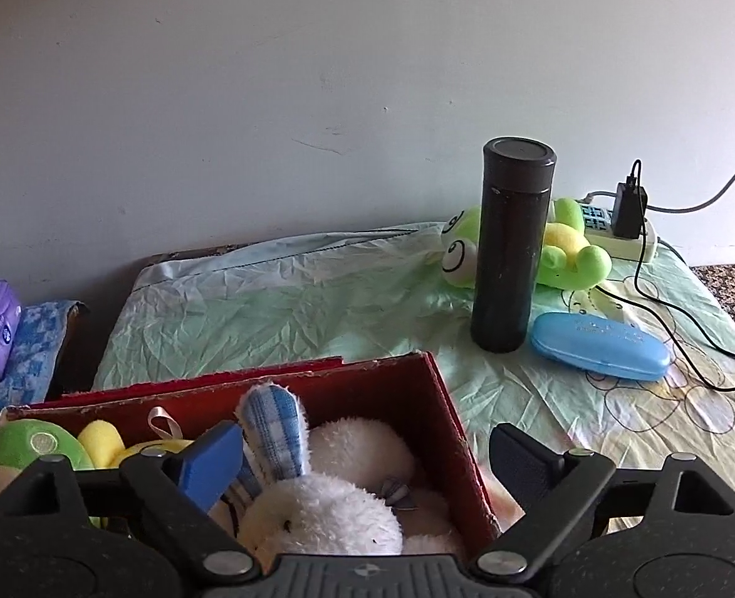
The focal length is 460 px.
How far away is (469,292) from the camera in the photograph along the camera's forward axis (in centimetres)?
52.0

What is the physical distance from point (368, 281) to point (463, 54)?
0.305 meters

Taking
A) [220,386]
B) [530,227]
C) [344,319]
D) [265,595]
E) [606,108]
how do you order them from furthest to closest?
[606,108], [344,319], [530,227], [220,386], [265,595]

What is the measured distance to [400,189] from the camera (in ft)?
2.021

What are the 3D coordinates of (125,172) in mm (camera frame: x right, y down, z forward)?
(-319, -169, 542)

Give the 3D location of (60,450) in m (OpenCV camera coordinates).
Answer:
(-0.148, 0.071, 0.181)

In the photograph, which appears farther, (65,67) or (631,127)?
(631,127)

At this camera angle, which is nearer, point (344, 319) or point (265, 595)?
point (265, 595)

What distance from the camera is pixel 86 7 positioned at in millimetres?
402

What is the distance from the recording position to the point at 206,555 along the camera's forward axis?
57mm

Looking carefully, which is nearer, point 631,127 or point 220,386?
point 220,386

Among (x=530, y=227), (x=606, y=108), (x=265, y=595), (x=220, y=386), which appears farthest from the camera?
(x=606, y=108)

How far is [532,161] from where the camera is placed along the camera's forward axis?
0.330 meters

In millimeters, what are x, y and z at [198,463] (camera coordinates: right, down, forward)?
(-38, 37, 96)

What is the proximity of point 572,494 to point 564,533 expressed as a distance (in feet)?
0.040

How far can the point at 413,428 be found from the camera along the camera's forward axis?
291 millimetres

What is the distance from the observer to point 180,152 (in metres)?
0.541

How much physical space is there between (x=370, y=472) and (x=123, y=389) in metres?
0.156

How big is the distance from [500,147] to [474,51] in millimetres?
246

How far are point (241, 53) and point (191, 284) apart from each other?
28.5 cm

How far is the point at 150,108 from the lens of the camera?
0.499 meters

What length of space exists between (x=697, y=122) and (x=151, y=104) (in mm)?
809

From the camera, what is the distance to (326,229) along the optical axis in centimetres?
63.7
